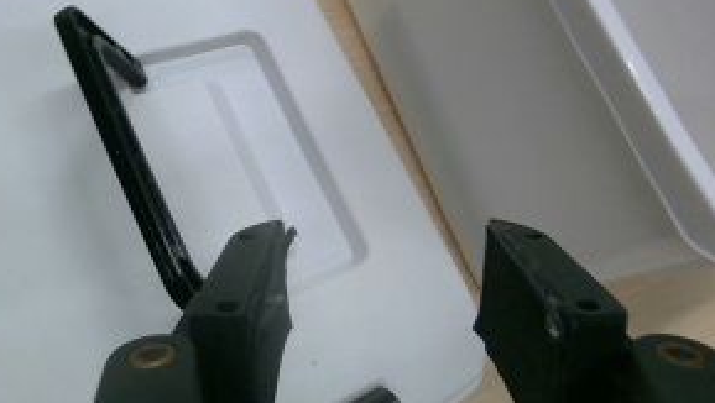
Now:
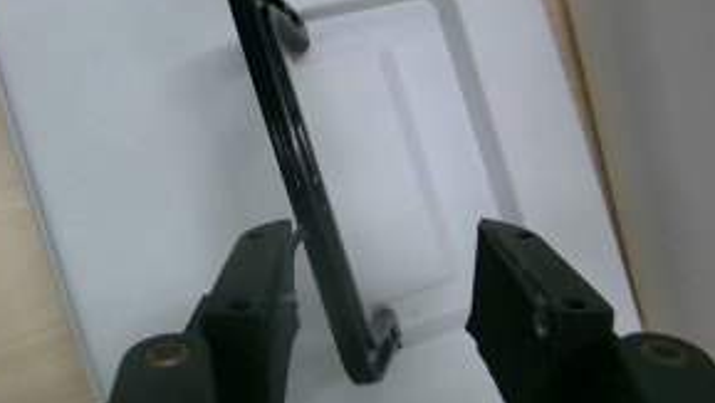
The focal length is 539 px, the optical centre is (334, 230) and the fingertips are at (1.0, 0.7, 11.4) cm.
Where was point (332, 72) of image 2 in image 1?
[166, 99]
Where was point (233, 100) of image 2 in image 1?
[79, 126]
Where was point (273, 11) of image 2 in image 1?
[98, 39]
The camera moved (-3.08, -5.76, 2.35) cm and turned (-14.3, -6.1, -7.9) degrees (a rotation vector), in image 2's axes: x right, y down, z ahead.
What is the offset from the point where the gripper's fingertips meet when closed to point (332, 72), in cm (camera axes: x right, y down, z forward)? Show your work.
In image 1: (166, 99)
Lens distortion: small
Without the rotation = (166, 99) rotated by (14.3, 6.1, 7.9) degrees = (244, -71)
Disparity in y = -71 − 72 = -143 px
Pixels from centre = -71 − 230 = -301 px
Depth = (focal length × move down − pixels from centre × move ahead) ÷ disparity = (539 × (-5.76) − (-301) × 2.35) ÷ (-143) = (-3104.64 − (-707.35)) ÷ (-143) = -2397.29 ÷ (-143) = 16.8 cm
Right of the camera = (x − centre x) × depth ÷ focal length = (332 − 334) × 16.8 ÷ 539 = -0.1 cm
Down from the camera = (y − centre y) × depth ÷ focal length = (72 − 230) × 16.8 ÷ 539 = -4.9 cm
From the fingertips = (right, down, depth) − fingertips = (-0.1, -4.9, 16.8) − (1.0, 0.7, 11.4) = (-1.1, -5.6, 5.4) cm
Between the fingers? no
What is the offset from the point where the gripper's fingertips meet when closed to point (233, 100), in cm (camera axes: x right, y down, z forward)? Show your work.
In image 1: (79, 126)
Lens distortion: small
Without the rotation = (79, 126) rotated by (14.3, 6.1, 7.9) degrees = (153, -49)
Disparity in y = -49 − 100 = -149 px
Pixels from centre = -49 − 230 = -279 px
Depth = (focal length × move down − pixels from centre × move ahead) ÷ disparity = (539 × (-5.76) − (-279) × 2.35) ÷ (-149) = (-3104.64 − (-655.65)) ÷ (-149) = -2448.99 ÷ (-149) = 16.4 cm
Right of the camera = (x − centre x) × depth ÷ focal length = (233 − 334) × 16.4 ÷ 539 = -3.1 cm
Down from the camera = (y − centre y) × depth ÷ focal length = (100 − 230) × 16.4 ÷ 539 = -4.0 cm
From the fingertips = (right, down, depth) − fingertips = (-3.1, -4.0, 16.4) − (1.0, 0.7, 11.4) = (-4.1, -4.7, 5.0) cm
Between the fingers? no
